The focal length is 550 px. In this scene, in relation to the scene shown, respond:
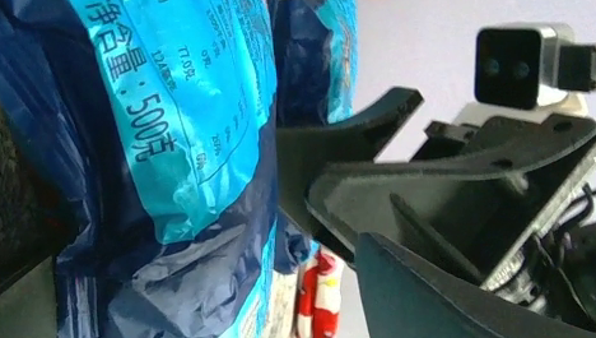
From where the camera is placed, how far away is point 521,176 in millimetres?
226

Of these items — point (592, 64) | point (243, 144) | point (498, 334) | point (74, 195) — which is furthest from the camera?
point (592, 64)

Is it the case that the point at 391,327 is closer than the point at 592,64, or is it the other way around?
the point at 391,327

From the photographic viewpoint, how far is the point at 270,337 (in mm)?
481

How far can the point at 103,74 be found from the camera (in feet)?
0.338

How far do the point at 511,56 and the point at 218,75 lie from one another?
0.209 meters

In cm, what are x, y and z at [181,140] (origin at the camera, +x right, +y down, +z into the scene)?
(-2.6, -0.6, 11.9)

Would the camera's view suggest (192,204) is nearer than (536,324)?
No

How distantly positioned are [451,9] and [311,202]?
2.118ft

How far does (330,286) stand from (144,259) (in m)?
0.492

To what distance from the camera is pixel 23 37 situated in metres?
0.096

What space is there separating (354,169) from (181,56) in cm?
9.9

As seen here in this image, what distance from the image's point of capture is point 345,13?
34.0cm

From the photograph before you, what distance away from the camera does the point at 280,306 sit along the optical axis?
1.671ft

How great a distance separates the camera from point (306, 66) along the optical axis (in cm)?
29.6

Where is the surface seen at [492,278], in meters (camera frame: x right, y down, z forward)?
(0.074, 0.042, 0.223)

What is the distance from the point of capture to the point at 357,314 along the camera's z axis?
861 mm

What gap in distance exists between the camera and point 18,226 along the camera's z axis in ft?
0.402

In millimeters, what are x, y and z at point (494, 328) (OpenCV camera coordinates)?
(28, 23, 84)

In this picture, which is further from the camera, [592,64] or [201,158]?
[592,64]

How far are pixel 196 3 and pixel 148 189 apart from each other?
4.5cm

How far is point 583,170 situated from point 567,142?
0.047ft

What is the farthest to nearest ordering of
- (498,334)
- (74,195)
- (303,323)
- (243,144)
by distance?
(303,323)
(243,144)
(74,195)
(498,334)
